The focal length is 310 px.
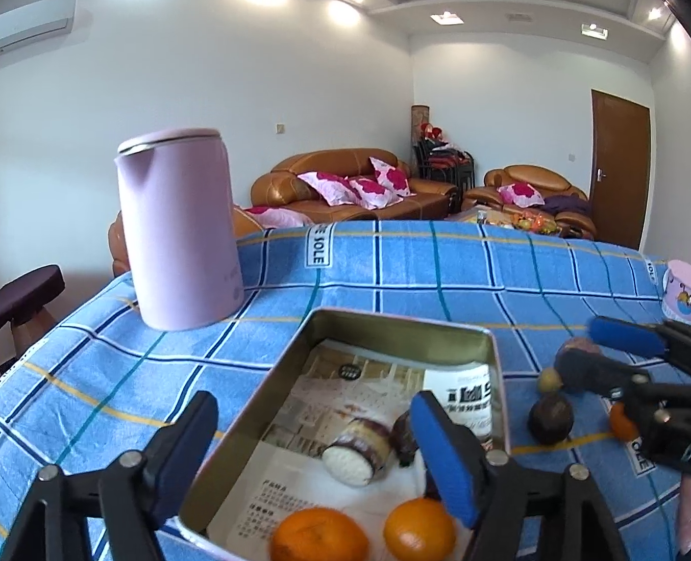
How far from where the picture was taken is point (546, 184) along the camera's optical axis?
3028mm

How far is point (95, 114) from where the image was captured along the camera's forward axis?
50.69 inches

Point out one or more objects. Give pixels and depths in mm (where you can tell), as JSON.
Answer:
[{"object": "tall pink kettle", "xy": [179, 229], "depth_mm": 279}, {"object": "pink metal tin", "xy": [500, 362]}, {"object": "small yellow-green fruit", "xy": [550, 380], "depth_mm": 207}, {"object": "orange", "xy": [622, 422]}, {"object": "pinkish fruit", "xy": [576, 343], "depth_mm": 211}, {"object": "small pink cup", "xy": [684, 291]}]

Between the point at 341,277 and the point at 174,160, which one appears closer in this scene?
the point at 174,160

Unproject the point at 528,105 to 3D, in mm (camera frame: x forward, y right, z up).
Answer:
(3085, 2423, 2329)

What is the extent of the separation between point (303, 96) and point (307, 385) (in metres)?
3.001

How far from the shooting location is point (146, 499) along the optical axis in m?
0.052

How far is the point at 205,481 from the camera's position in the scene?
0.393ft

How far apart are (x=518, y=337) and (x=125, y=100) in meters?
2.336

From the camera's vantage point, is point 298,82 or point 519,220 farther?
point 298,82

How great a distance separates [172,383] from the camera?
0.758ft

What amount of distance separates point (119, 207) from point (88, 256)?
0.382 m

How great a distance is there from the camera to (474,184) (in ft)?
12.860

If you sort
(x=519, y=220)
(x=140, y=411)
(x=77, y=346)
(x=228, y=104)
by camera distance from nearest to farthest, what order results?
(x=140, y=411) → (x=77, y=346) → (x=519, y=220) → (x=228, y=104)

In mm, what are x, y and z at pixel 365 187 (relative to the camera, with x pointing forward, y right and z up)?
(2536, 178, 780)

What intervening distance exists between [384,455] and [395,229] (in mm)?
322

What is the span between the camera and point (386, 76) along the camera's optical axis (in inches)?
135.41

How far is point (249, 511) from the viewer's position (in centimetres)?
13.6
